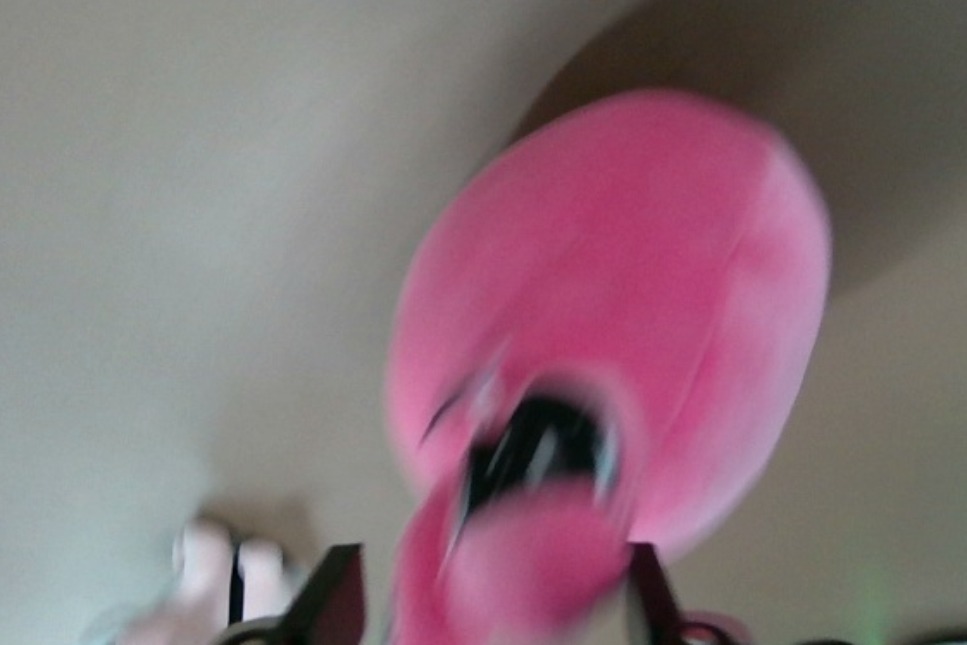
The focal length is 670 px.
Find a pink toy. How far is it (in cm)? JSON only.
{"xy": [623, 280], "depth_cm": 17.7}
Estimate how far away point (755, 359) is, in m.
0.182
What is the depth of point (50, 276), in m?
0.393
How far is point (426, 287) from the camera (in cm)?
23.2
